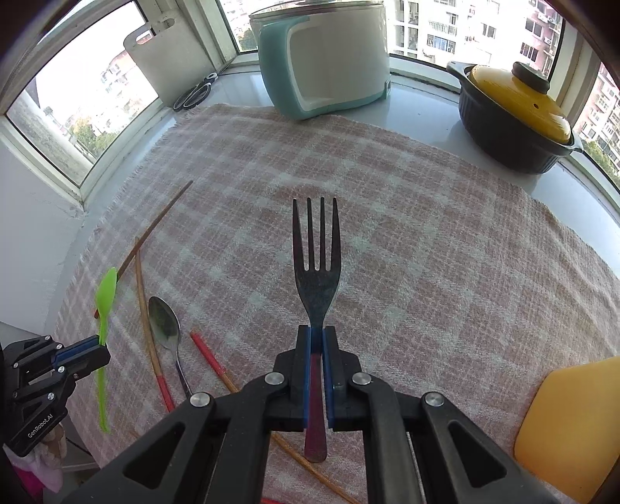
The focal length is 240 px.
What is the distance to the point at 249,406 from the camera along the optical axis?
6.4 cm

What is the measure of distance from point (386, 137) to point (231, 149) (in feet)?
0.61

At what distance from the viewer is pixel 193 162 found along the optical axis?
0.870ft

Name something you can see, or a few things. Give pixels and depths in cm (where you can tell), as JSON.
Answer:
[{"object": "metal fork", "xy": [317, 284], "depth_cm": 13.6}, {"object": "white board", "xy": [170, 58]}, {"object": "dark casserole pot", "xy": [511, 128]}, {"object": "yellow container", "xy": [570, 426]}]

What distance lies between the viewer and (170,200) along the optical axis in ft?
0.81

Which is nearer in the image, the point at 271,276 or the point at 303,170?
the point at 271,276

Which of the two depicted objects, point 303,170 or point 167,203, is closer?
point 303,170

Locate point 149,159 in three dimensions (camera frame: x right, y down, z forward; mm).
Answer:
(-274, -186, 301)

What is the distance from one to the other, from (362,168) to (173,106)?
475 millimetres

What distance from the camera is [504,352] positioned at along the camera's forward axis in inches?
5.39

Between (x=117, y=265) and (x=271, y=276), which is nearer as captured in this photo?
(x=271, y=276)

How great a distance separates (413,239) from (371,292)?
0.06m

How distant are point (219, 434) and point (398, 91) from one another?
40.9 cm

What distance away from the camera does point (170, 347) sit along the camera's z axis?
18.5cm

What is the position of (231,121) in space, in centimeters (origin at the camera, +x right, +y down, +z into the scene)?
(-11.7, -21.6, 28.5)

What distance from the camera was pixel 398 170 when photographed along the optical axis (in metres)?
0.21

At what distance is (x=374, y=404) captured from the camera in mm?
66

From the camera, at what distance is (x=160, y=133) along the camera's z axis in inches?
13.18
